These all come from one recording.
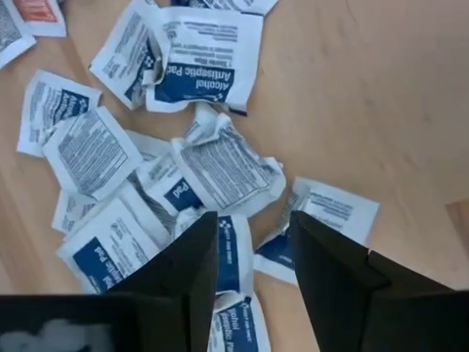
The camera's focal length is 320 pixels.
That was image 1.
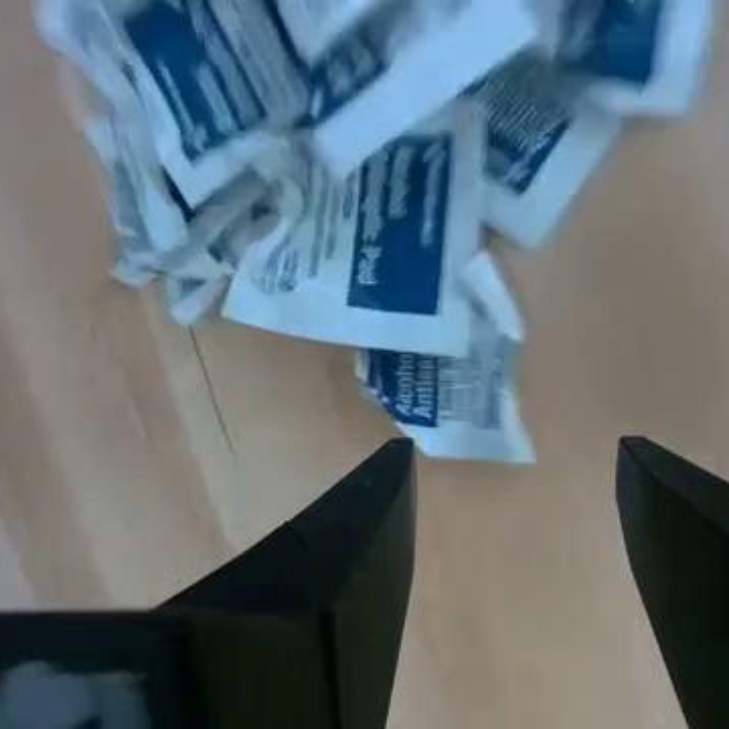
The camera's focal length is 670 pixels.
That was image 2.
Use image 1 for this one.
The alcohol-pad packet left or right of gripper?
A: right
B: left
B: left

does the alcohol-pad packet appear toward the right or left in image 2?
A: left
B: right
B: right

